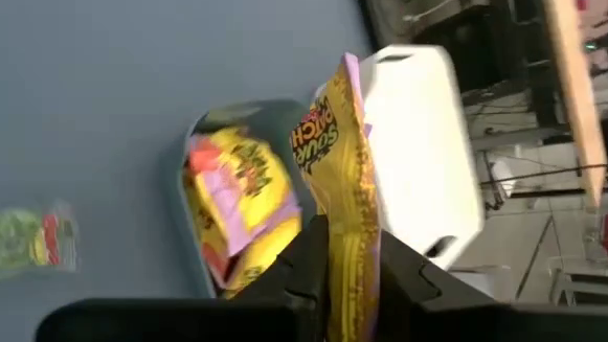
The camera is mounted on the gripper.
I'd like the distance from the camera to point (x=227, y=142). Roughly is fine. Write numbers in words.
twenty-one centimetres
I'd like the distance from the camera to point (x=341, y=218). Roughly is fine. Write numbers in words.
eight centimetres
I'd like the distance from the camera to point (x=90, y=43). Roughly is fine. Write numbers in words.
twenty centimetres
